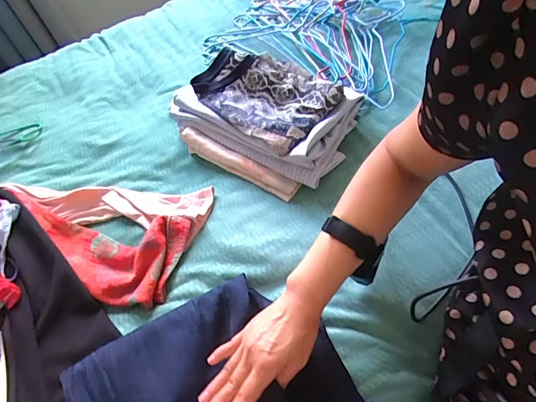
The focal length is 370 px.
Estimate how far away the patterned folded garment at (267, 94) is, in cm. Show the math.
Edge pixels: (213, 60), (317, 124)
True size ~ 21.2 cm
Apparent size = sqrt((317 - 213)**2 + (124 - 60)**2) = 122 px
Distance = focal length * true size / apparent size = 370 * 21.2 / 122 = 64.3 cm
